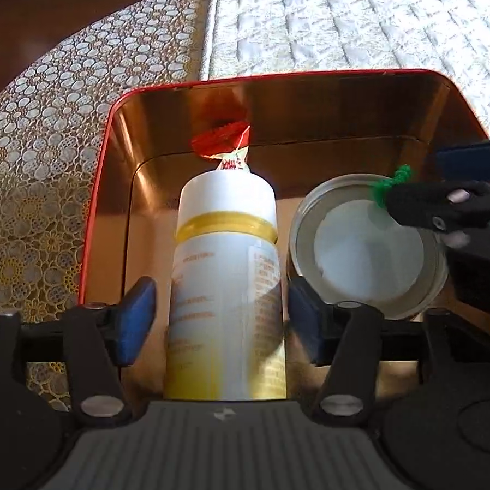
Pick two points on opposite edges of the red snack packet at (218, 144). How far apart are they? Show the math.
Real size ≈ 3.2 cm
Edge pixels: (191, 144), (248, 146)
Size in the image = √((248 − 191)² + (146 − 144)²) = 57 px
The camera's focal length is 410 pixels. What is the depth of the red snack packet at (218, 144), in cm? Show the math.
Depth = focal length × real size ÷ size in the image = 410 × 3.2 ÷ 57 = 23.0 cm
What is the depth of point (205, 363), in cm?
12.7
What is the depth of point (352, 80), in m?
0.198
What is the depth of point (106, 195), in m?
0.175
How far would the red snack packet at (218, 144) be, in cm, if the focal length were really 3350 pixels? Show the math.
Depth = focal length × real size ÷ size in the image = 3350 × 3.2 ÷ 57 = 188.1 cm
